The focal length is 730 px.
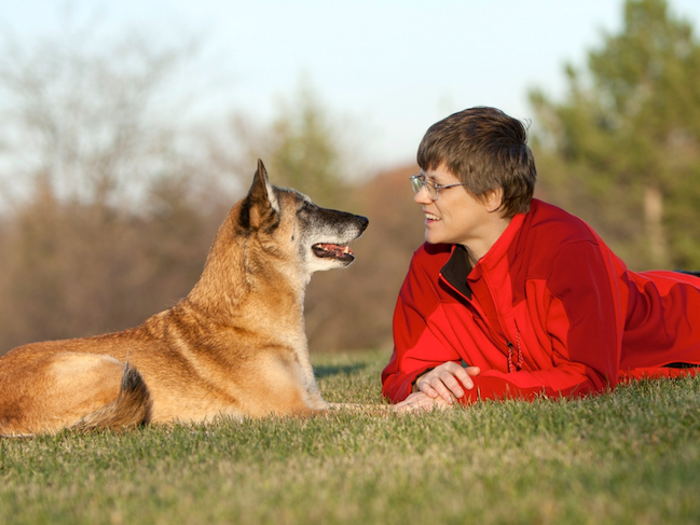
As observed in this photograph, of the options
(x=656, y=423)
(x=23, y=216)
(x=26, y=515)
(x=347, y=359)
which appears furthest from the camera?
(x=23, y=216)

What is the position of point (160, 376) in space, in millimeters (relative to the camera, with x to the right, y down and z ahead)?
(-1321, 795, 5045)

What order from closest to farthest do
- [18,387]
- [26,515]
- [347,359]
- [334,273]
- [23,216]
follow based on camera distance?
[26,515] → [18,387] → [347,359] → [23,216] → [334,273]

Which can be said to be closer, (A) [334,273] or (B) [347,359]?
(B) [347,359]

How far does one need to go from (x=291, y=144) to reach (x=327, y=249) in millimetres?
31629

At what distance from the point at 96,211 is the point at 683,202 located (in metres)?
26.2

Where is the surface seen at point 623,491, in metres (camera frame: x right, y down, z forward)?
(0.96, 0.80, 2.56)

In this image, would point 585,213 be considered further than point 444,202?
Yes

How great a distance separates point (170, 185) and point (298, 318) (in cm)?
2430

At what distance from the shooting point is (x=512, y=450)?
328 cm

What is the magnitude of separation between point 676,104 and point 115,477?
120ft

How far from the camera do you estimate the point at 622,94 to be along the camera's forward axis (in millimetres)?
35914

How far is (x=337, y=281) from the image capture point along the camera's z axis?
3209cm

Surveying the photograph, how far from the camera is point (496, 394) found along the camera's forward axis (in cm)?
442

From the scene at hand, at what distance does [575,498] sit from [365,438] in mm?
1514

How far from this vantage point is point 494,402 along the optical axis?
4292mm

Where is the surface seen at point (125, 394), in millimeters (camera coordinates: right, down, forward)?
(-1409, 826, 4552)

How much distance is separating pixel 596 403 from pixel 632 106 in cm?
3529

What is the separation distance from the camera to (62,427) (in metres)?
4.65

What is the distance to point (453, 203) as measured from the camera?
4720mm

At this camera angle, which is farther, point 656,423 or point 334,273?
point 334,273

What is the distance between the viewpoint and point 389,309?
33.9 meters

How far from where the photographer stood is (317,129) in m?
37.4
